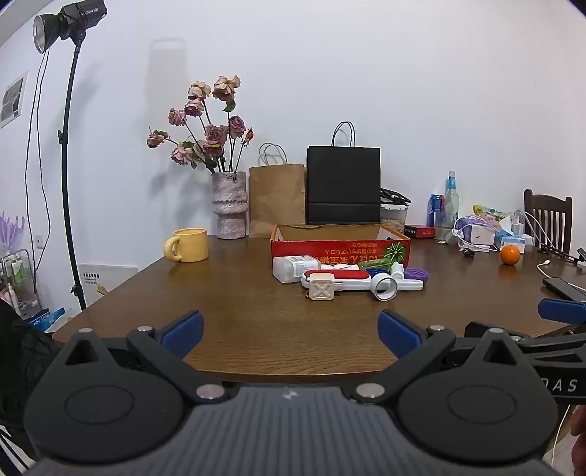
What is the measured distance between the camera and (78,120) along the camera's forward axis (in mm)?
975

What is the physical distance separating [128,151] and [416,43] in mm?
1357

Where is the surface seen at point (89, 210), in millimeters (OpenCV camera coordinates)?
(-1001, -170, 1077)

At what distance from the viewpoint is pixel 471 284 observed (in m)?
0.497

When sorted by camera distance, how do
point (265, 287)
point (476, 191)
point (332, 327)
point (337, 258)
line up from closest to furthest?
point (332, 327), point (265, 287), point (337, 258), point (476, 191)

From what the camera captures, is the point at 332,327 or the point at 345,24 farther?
the point at 345,24

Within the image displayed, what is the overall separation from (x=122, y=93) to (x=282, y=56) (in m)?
0.749

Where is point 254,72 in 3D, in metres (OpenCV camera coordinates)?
(-0.148, -0.683, 0.926)

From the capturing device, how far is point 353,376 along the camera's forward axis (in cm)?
27.6

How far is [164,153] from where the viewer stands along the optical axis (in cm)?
101.2

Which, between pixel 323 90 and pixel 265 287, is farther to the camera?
pixel 323 90

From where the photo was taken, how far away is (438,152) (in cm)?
96.4

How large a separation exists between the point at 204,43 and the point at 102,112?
23.25 inches

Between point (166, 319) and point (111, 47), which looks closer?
point (166, 319)

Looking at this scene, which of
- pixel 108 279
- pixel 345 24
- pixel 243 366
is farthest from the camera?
pixel 108 279

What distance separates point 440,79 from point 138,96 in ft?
4.341

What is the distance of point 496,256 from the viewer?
68.9cm

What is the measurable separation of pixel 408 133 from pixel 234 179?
698mm

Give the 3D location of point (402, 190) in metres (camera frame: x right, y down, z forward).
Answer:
(0.440, -0.213, 1.010)

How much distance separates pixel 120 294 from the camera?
1.552 feet

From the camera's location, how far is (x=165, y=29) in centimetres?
87.1

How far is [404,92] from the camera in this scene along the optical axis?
0.915 m

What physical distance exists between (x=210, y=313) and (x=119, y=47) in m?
1.392
